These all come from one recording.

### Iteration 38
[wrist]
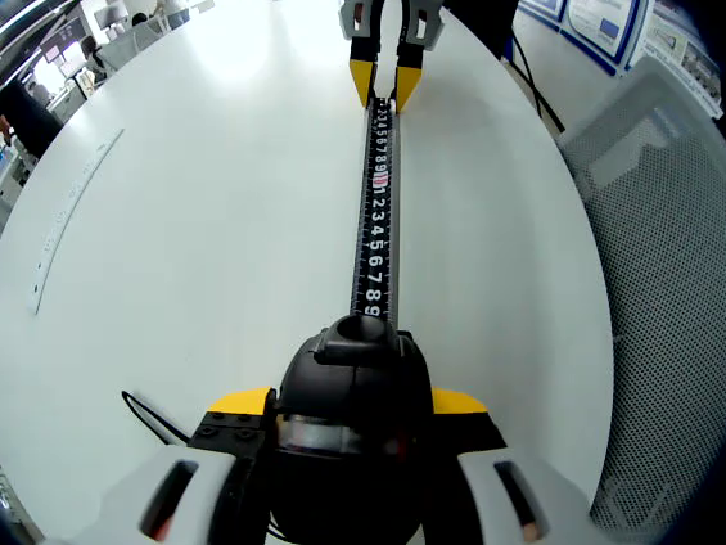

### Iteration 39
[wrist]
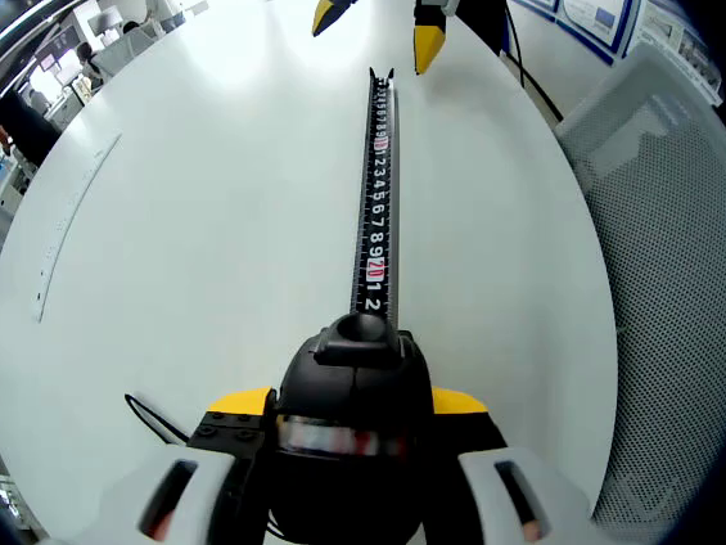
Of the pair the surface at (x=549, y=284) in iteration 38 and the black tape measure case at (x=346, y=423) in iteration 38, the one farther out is the surface at (x=549, y=284) in iteration 38.
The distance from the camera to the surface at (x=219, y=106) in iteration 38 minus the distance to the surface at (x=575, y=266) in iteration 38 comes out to 7.5 centimeters.
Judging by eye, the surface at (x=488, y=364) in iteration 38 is 13.6 centimeters from the camera.
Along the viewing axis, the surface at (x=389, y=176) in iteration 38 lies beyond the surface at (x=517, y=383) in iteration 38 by 4.4 centimeters.
